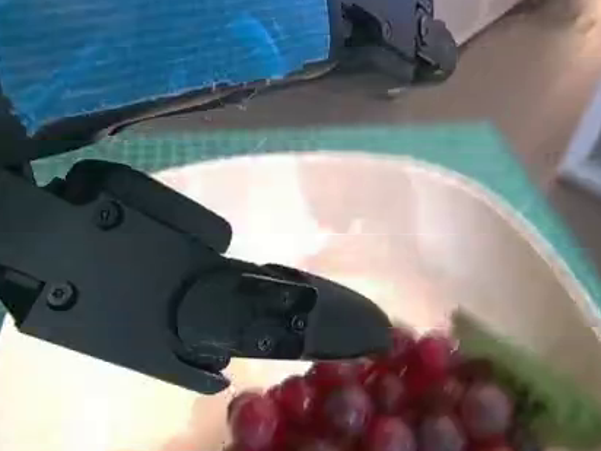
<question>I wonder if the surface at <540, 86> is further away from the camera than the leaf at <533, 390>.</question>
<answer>yes</answer>
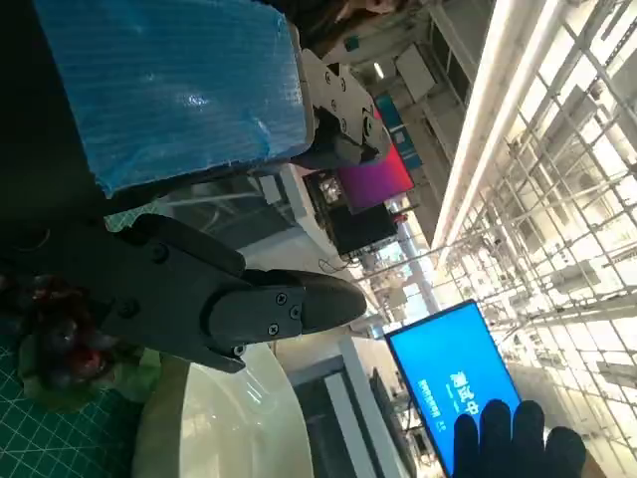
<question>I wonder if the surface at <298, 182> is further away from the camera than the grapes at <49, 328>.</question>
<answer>yes</answer>
